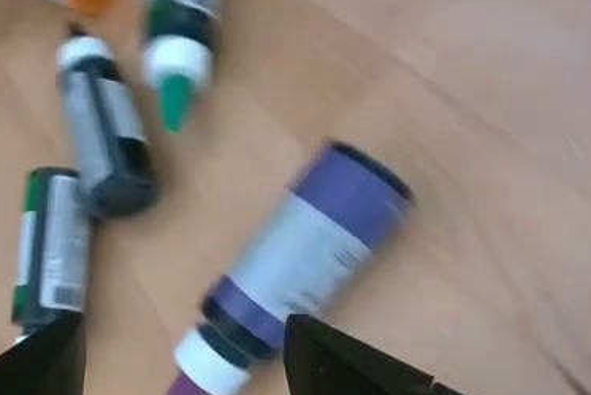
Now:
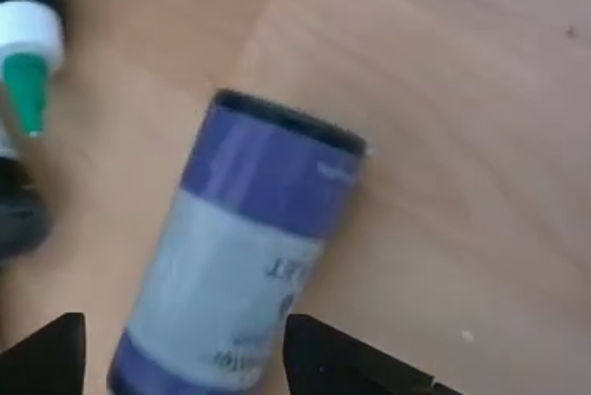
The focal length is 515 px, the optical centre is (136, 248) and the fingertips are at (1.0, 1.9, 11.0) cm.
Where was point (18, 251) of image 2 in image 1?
[125, 213]
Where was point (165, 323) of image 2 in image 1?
[259, 273]
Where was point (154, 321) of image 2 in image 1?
[252, 270]
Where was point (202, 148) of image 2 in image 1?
[314, 170]
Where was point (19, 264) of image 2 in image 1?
[118, 224]
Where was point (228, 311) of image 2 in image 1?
[303, 275]
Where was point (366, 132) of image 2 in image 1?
[416, 191]
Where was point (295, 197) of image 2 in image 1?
[367, 216]
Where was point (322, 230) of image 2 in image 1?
[374, 242]
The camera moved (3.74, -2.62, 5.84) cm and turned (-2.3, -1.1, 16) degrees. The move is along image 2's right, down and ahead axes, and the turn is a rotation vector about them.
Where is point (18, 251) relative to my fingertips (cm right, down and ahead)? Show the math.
In image 1: (125, 213)
Lens distortion: small
Without the rotation = (125, 213) rotated by (2.3, 1.1, -16) degrees = (123, 195)
Shift in x = 123 - 18 = 105 px
Pixels from centre = 123 - 136 = -13 px
Depth = (focal length * move right - pixels from centre * move ahead) / shift = (515 * 3.74 - (-13) * 5.84) / 105 = (1926.1 - (-75.92)) / 105 = 2002.02 / 105 = 19.1 cm
Right of the camera = (x - centre x) * depth / focal length = (18 - 136) * 19.1 / 515 = -4.4 cm
Down from the camera = (y - centre y) * depth / focal length = (251 - 248) * 19.1 / 515 = 0.1 cm
From the fingertips = (right, down, depth) - fingertips = (-4.4, 0.1, 19.1) - (1.0, 1.9, 11.0) = (-5.4, -1.8, 8.1) cm
Between the fingers? no
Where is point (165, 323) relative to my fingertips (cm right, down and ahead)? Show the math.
In image 1: (259, 273)
Lens distortion: small
Without the rotation = (259, 273) rotated by (2.3, 1.1, -16) degrees = (269, 216)
Shift in y = 216 - 323 = -107 px
Pixels from centre = 216 - 248 = -32 px
Depth = (focal length * move down - pixels from centre * move ahead) / shift = (515 * (-2.62) - (-32) * 5.84) / (-107) = (-1349.3 - (-186.88)) / (-107) = -1162.42 / (-107) = 10.9 cm
Right of the camera = (x - centre x) * depth / focal length = (165 - 136) * 10.9 / 515 = 0.6 cm
Down from the camera = (y - centre y) * depth / focal length = (323 - 248) * 10.9 / 515 = 1.6 cm
From the fingertips = (right, down, depth) - fingertips = (0.6, 1.6, 10.9) - (1.0, 1.9, 11.0) = (-0.4, -0.3, -0.1) cm
Between the fingers? yes
